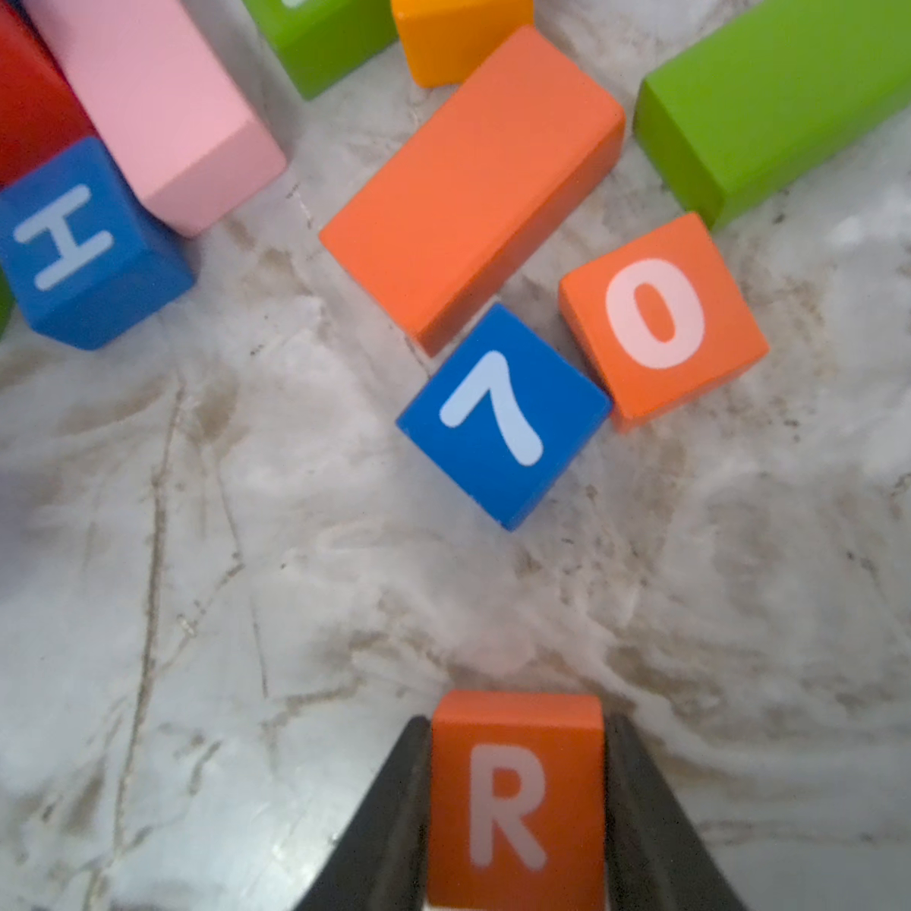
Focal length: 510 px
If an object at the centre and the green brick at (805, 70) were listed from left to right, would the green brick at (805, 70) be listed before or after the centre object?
after
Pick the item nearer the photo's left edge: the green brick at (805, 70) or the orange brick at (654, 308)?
the orange brick
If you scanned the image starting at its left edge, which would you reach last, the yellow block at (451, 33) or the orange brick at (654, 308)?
the orange brick
